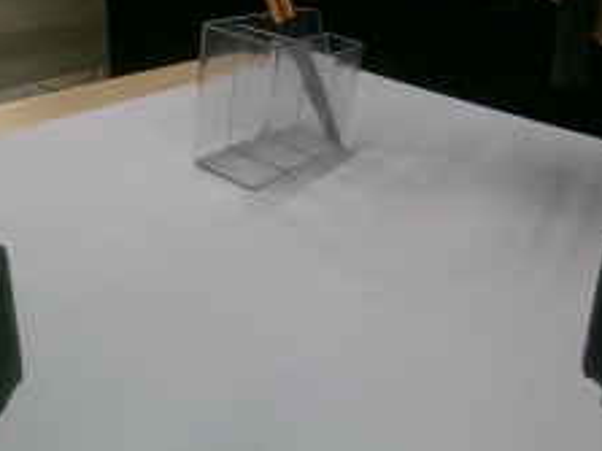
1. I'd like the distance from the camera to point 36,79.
171.0 centimetres
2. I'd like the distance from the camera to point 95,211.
34.7 centimetres
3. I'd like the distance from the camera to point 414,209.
41.5 centimetres
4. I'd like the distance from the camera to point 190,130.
47.4 centimetres
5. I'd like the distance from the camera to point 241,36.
36.4 centimetres
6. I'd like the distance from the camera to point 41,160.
39.2 centimetres
